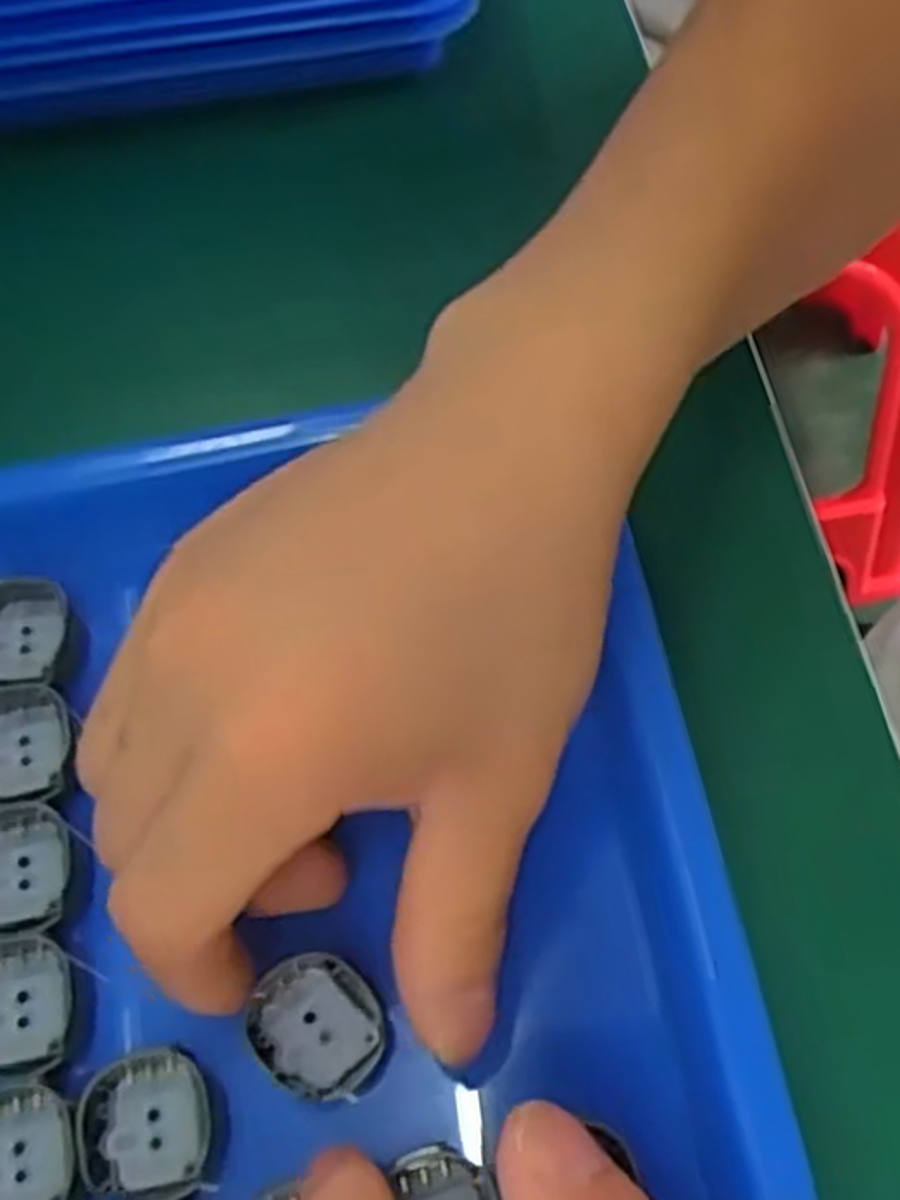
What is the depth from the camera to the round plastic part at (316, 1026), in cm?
23.3
